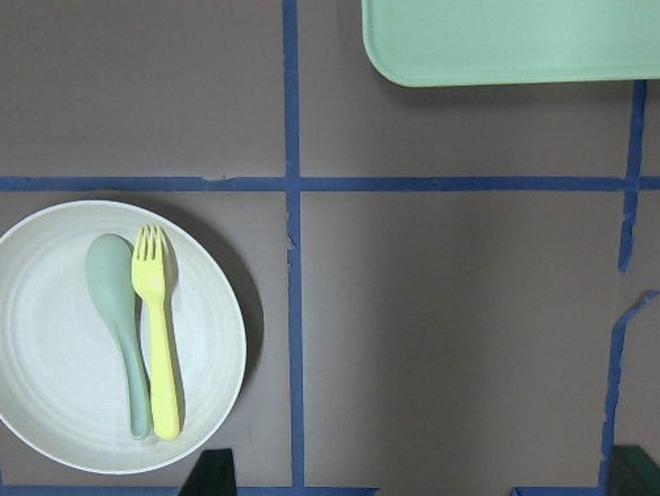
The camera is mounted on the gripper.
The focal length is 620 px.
To point right at the fork @ (150, 247), I need to shift 17.2 cm to the left and 2.8 cm up.
The separation between the fingertips and the plate @ (42, 350) measures 39.4 cm.
The gripper's remaining advance to be level with the fork @ (150, 247) is 27.5 cm.
